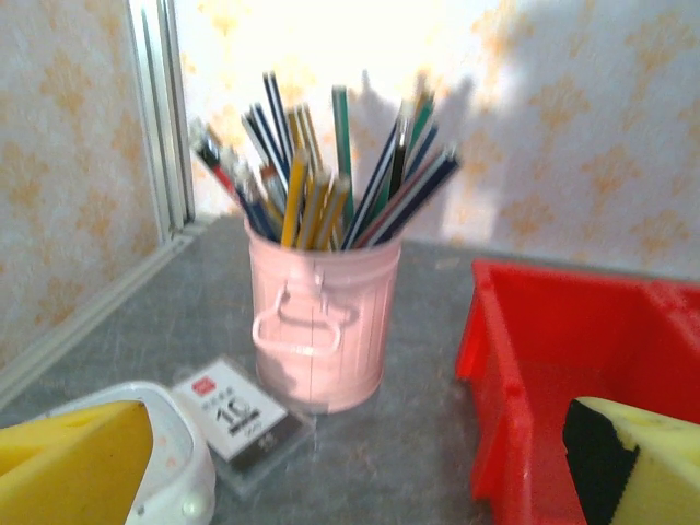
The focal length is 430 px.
Check whether the spot at (471, 328) lies at a greater depth than the spot at (521, 432).
Answer:
Yes
How far back from the lens is the spot at (452, 30)?
Answer:
It's about 418 mm away.
What is the depth value of the spot at (51, 163)?
Answer:
I'd estimate 364 mm.
